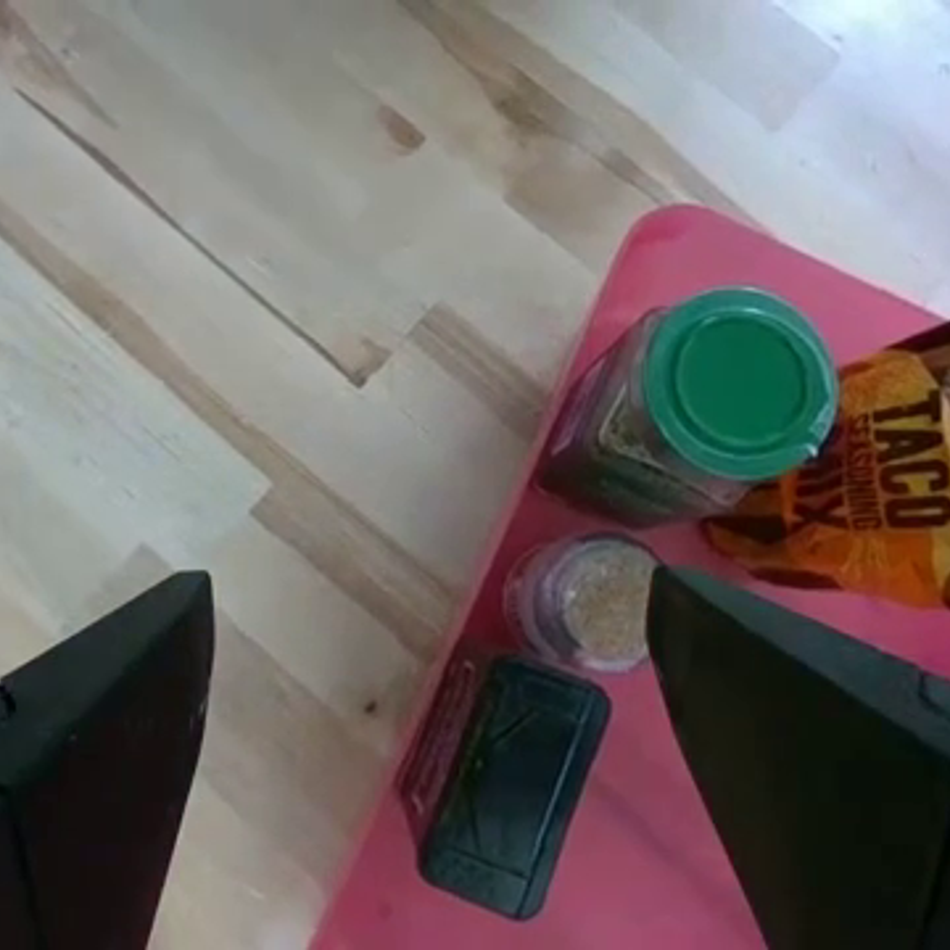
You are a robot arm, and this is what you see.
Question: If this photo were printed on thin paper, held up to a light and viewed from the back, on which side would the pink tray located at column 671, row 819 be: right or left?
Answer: left

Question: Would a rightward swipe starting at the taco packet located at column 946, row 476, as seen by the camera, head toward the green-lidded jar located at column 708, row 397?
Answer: no

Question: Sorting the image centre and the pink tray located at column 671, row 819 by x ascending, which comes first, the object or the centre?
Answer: the centre

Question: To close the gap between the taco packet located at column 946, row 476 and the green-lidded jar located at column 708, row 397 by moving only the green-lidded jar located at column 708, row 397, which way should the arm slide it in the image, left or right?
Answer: right

